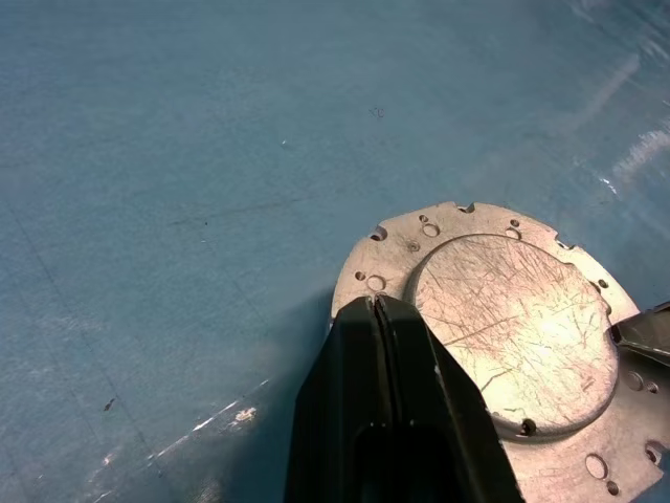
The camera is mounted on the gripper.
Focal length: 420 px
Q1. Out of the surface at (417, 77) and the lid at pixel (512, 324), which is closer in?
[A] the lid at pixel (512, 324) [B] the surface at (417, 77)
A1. A

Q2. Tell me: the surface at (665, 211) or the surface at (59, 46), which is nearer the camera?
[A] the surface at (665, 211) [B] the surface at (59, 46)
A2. B

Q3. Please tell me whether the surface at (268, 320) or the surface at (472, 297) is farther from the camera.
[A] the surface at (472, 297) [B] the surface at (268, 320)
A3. B

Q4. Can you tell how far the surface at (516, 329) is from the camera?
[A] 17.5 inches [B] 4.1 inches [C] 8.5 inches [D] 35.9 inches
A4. B

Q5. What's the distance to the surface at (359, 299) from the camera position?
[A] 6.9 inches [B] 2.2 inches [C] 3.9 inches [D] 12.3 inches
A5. C

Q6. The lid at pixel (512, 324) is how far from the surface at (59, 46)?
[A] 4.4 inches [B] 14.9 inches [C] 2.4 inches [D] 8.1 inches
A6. D

